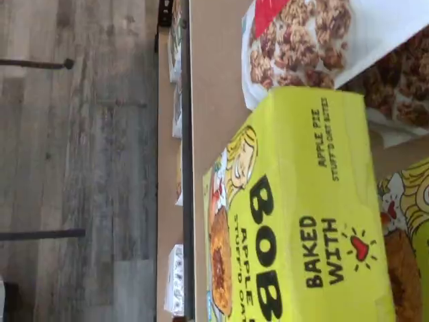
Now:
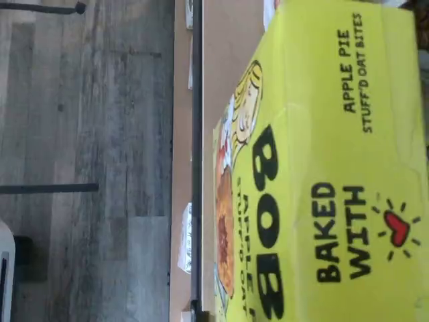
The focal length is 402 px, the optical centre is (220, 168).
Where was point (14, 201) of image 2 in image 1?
[1, 248]
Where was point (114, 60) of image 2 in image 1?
[102, 111]
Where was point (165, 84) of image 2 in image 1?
[150, 132]
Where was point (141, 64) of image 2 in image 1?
[126, 114]
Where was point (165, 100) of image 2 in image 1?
[149, 148]
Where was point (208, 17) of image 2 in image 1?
[196, 84]
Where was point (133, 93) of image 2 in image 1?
[119, 141]
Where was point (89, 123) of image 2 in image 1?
[76, 170]
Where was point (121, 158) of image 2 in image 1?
[107, 204]
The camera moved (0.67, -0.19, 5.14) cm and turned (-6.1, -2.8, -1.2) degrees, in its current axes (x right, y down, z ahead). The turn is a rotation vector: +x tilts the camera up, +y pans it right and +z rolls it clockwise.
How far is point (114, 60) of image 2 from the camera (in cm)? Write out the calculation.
In image 1: (102, 111)
Lens distortion: small
With the camera's turn undone = (102, 111) rotated by (6.1, 2.8, 1.2) degrees = (122, 65)
Disparity in x = 122 - 114 = 8 px, too small to triangulate
Estimated depth ≈ 105.3 cm
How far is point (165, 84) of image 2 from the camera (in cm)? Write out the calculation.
In image 1: (150, 132)
Lens distortion: small
With the camera's turn undone = (150, 132) rotated by (6.1, 2.8, 1.2) degrees = (170, 87)
Disparity in x = 170 - 165 = 5 px, too small to triangulate
Estimated depth ≈ 106.1 cm
